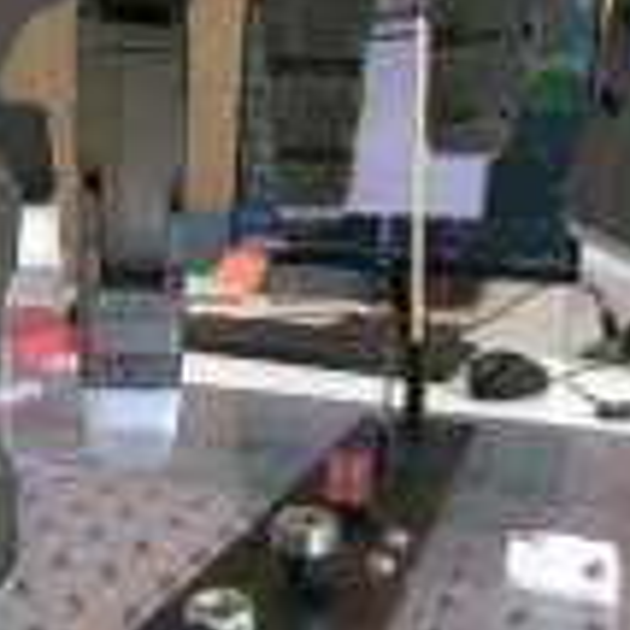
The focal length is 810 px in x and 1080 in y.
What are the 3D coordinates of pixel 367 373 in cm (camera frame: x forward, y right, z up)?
(100.7, 6.5, -5.7)

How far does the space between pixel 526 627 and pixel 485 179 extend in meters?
0.929

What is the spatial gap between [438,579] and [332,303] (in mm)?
1254

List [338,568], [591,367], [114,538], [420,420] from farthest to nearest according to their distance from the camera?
1. [591,367]
2. [420,420]
3. [114,538]
4. [338,568]

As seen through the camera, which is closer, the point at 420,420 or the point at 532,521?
the point at 532,521

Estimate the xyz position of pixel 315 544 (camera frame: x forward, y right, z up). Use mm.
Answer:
(271, 0, -59)

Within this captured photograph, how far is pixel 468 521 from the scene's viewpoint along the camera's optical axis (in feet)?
1.163

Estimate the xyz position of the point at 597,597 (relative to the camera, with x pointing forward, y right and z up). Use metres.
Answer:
(0.286, 0.101, -0.076)

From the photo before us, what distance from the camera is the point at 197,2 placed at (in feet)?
10.236

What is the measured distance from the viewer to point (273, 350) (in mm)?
1065

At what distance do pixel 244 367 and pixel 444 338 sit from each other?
0.977 ft

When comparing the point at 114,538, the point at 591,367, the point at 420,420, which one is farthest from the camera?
the point at 591,367

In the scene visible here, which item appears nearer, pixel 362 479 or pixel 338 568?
pixel 338 568

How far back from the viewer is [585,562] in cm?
29.8

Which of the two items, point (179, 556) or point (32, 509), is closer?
point (179, 556)

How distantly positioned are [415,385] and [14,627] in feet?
0.858

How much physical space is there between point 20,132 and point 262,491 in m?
1.276

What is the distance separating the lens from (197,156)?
3141 millimetres

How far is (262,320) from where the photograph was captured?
4.058ft

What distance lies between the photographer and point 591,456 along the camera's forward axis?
0.456 meters

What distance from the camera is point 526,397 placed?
2.980 feet

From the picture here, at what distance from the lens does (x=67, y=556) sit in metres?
0.306

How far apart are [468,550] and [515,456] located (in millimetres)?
134
